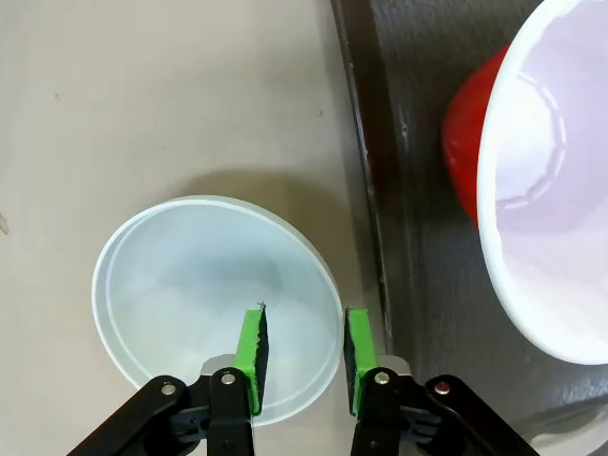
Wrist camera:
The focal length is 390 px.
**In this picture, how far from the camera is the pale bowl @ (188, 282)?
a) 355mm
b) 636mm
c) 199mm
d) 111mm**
c) 199mm

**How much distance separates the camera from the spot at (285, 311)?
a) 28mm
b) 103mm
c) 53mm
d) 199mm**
d) 199mm

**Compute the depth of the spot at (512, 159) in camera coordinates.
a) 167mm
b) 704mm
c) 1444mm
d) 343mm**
a) 167mm

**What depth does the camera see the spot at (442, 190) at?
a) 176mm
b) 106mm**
a) 176mm

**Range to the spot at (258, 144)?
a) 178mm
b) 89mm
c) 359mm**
a) 178mm

